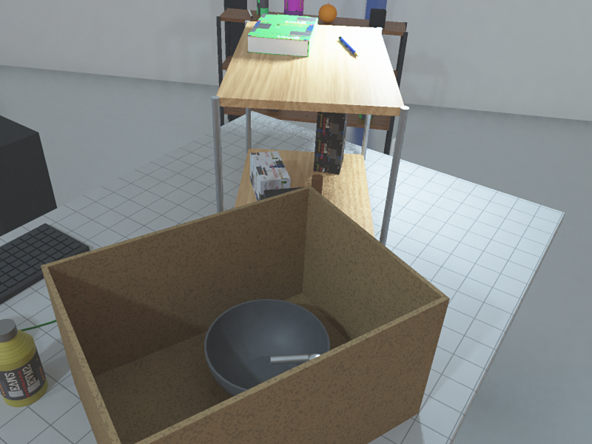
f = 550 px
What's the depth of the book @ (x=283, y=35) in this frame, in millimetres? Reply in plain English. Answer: About 1035 millimeters from the camera.
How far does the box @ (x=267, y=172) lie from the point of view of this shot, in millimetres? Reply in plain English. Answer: It's about 1153 millimeters away.
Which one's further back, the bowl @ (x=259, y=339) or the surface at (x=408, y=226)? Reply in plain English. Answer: The surface at (x=408, y=226), by depth.
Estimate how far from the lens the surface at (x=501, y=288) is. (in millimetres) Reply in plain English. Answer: 1009 millimeters or so.
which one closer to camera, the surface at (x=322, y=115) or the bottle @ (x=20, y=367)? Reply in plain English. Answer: The bottle @ (x=20, y=367) is closer.
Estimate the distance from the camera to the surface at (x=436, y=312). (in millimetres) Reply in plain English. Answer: It's roughly 652 millimeters from the lens.
